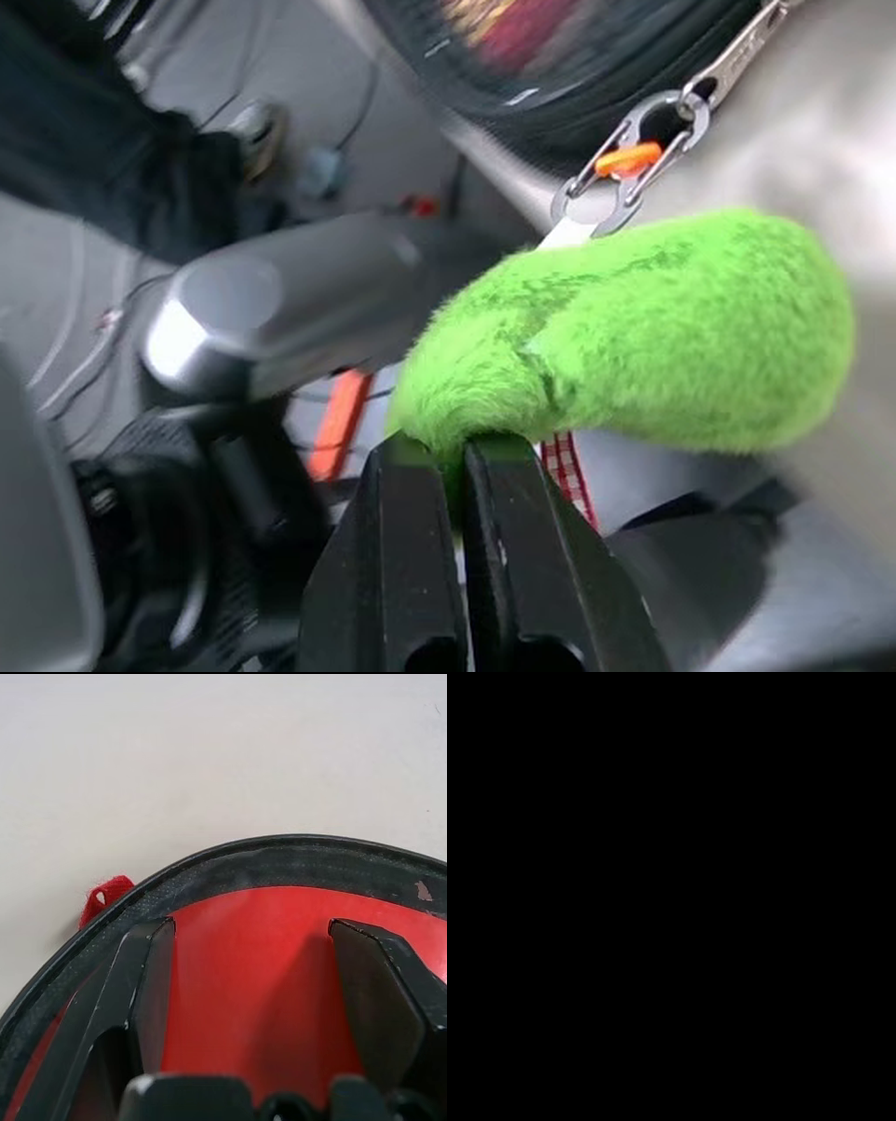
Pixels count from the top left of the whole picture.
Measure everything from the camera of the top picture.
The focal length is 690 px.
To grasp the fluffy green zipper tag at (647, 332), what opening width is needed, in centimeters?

About 2.6 centimeters.

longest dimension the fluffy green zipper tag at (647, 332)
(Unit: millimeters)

Approximately 54 millimeters.

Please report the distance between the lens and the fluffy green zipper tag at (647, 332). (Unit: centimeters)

I'd estimate 8.0 centimeters.

